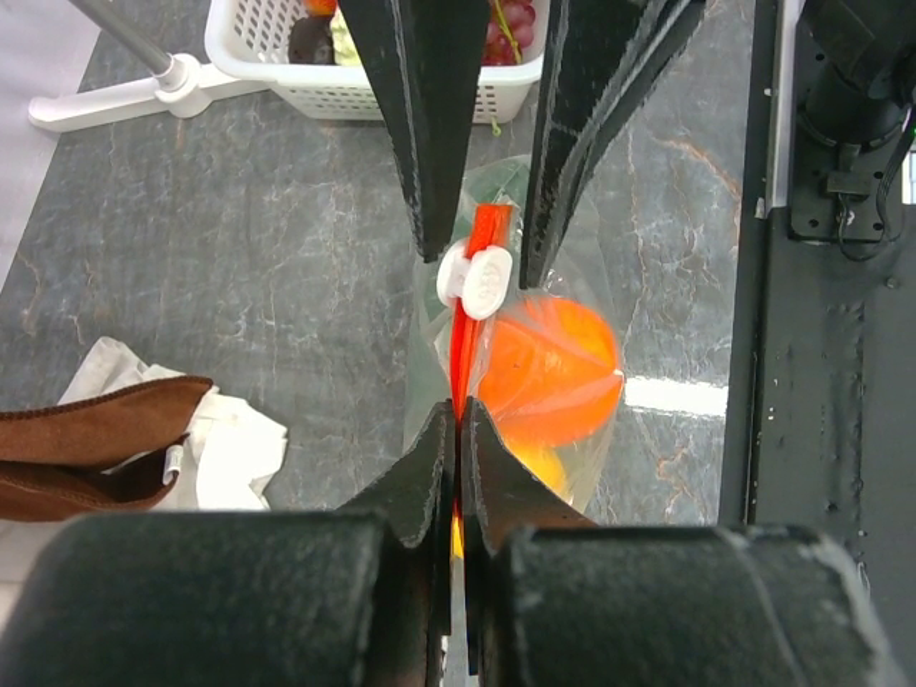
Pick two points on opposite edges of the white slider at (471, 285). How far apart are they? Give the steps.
Real span: about 1.3 cm
Endpoints: (465, 313), (479, 253)
Span in pixels = sqrt((479 - 465)^2 + (313 - 253)^2) = 62 px
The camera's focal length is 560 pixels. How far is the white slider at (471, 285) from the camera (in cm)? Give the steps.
Depth = focal length * real span / span in pixels = 560 * 1.3 / 62 = 11.7 cm
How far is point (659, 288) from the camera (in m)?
0.42
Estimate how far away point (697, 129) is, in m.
0.44
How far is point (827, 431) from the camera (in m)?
0.37
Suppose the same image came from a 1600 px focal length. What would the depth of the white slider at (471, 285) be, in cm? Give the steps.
Depth = focal length * real span / span in pixels = 1600 * 1.3 / 62 = 33.5 cm
